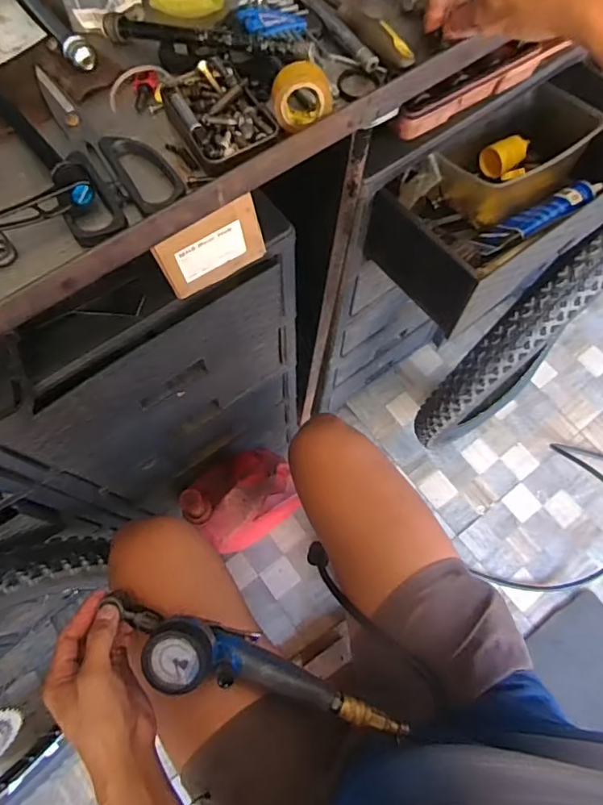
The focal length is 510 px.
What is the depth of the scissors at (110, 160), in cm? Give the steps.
Edges: (38, 65), (114, 234)
Physical size parallel to the image plane: about 13.5 cm
Apparent size = sqrt((114 - 38)^2 + (234 - 65)^2) = 185 px
Depth = focal length * physical size / apparent size = 510 * 13.5 / 185 = 37.2 cm
